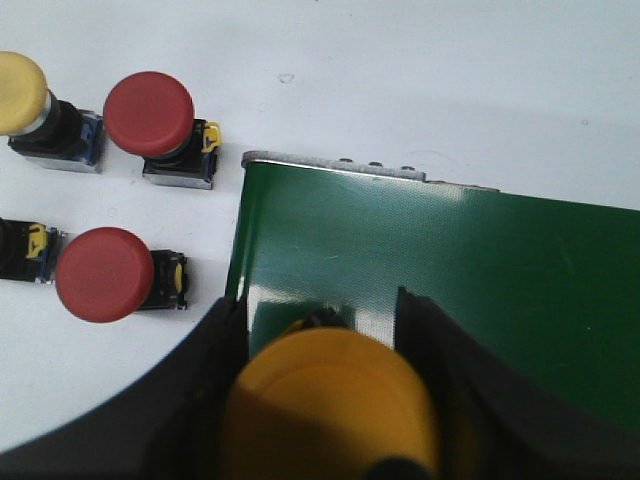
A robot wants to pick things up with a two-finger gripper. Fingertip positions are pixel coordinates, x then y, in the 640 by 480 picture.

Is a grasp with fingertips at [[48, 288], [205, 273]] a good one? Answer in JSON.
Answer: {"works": true}

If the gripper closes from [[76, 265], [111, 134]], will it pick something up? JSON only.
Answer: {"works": false, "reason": "finger_hits_object"}

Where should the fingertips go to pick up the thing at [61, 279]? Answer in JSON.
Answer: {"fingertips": [[105, 346], [148, 216]]}

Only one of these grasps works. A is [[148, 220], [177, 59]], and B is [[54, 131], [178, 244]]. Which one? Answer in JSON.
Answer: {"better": "A", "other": "slips"}

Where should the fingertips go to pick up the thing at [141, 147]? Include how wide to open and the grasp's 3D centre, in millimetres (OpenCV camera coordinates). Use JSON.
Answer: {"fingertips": [[113, 172], [218, 102]], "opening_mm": 61, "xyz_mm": [-75, -39, 239]}

